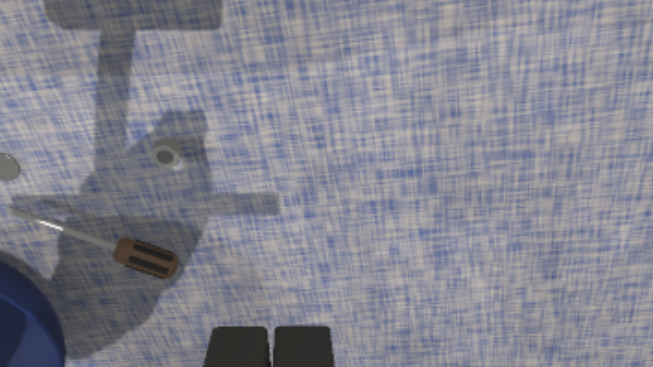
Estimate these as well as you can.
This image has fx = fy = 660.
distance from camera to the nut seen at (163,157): 400 mm
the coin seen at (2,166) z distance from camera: 409 mm
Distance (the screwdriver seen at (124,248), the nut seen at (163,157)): 76 mm
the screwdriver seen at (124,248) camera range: 436 mm
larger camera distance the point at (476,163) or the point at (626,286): The point at (626,286)
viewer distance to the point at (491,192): 420 mm
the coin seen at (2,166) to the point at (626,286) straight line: 425 mm
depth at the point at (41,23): 347 mm
